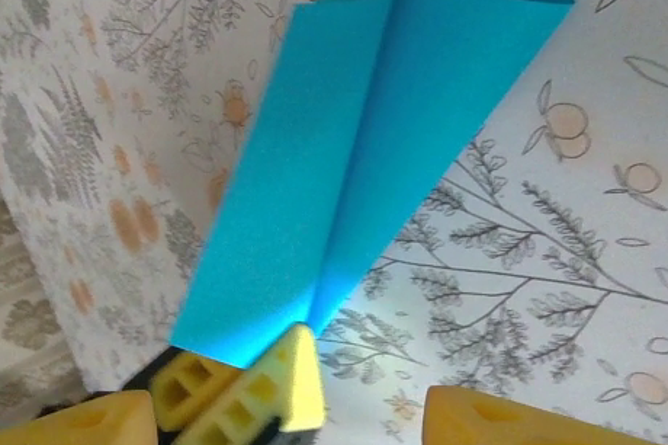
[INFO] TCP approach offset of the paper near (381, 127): 0.09 m
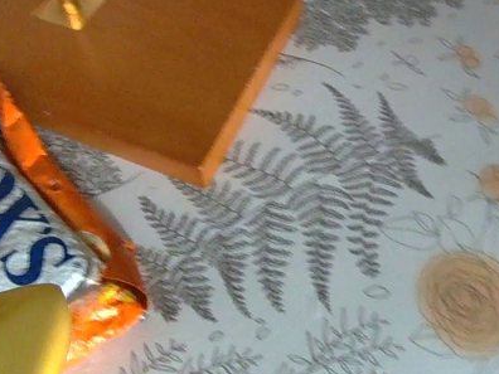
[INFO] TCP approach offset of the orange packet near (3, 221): 0.07 m
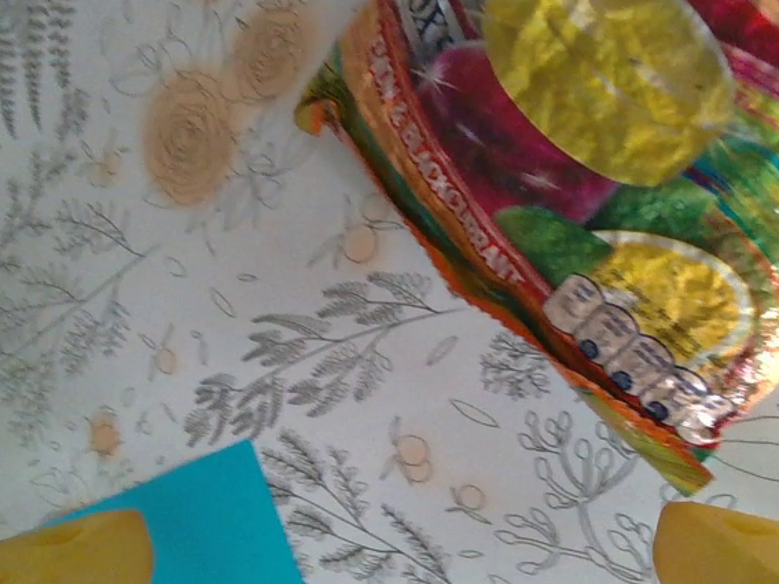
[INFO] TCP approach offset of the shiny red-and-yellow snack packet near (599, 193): 0.03 m
